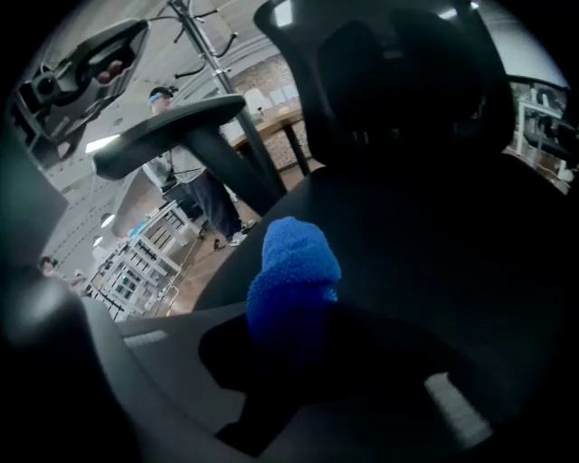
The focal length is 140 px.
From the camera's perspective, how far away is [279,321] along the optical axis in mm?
62

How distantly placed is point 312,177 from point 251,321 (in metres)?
0.291

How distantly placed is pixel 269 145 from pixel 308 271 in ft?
9.532

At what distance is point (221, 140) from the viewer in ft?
0.582

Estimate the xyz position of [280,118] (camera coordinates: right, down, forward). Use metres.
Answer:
(-0.044, -0.489, 0.503)

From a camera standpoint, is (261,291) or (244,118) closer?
(261,291)

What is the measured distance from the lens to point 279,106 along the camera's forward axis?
6.633 ft

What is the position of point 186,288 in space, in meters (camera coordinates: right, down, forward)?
(-1.065, 0.606, 1.135)

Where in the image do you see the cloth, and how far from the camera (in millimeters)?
(295, 268), 69 millimeters

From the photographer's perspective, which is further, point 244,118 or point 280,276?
point 244,118

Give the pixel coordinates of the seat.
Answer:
(433, 244)

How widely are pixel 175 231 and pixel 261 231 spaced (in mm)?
2592

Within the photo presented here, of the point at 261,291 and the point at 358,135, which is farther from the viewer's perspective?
the point at 358,135

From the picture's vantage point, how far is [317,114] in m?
0.238

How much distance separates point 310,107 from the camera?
23.1 cm

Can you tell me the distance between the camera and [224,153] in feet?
0.606

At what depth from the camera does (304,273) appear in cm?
6.8

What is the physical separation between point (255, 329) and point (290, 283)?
33mm

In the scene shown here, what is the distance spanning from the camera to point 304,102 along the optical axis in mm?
229
